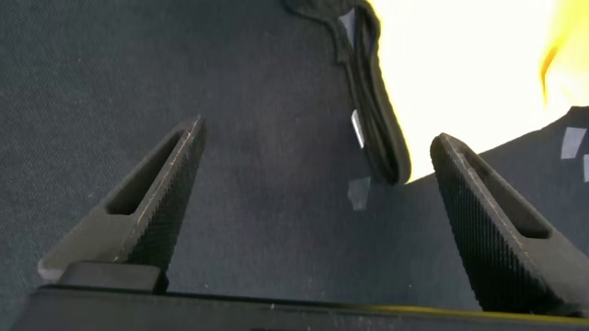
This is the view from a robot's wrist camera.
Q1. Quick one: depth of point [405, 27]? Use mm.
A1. I'd say 217 millimetres.

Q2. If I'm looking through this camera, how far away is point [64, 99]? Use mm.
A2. Maybe 196 millimetres.

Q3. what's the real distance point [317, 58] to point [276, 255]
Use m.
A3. Somewhere around 0.155 metres.

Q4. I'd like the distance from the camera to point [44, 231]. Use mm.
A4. About 206 millimetres.

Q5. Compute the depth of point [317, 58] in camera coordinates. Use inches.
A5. It's roughly 8.6 inches from the lens.

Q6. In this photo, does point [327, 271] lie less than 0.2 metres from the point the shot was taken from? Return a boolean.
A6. False

